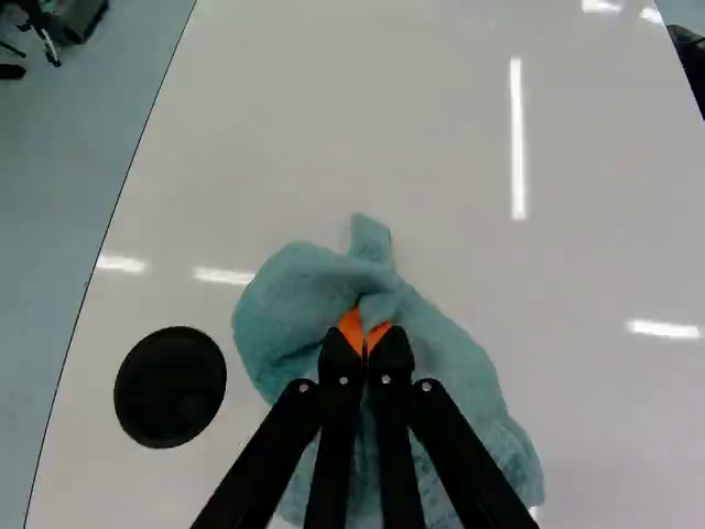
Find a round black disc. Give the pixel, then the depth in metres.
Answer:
(171, 387), 0.202 metres

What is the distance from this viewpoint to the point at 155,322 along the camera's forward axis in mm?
217

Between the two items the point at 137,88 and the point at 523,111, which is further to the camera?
the point at 137,88

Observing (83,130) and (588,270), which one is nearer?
(588,270)

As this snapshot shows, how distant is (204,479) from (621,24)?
25.15 inches

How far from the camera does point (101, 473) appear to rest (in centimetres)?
18.8

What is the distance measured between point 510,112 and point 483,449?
30.5 cm

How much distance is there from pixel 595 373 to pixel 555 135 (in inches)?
8.82

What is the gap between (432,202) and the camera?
0.241 meters

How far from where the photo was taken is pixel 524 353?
20.7 centimetres

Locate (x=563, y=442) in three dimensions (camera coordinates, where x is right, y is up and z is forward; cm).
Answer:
(14.8, -12.3, 19.1)

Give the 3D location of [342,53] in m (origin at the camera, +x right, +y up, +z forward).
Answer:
(-0.024, 0.247, 0.287)

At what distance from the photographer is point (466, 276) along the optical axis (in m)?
0.224

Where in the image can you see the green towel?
(320,292)

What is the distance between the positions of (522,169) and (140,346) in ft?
1.218

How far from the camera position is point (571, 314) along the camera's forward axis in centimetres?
21.5

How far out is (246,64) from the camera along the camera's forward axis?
0.285 meters

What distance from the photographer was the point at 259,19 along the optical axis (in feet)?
0.994

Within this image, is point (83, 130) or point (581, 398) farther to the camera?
point (83, 130)
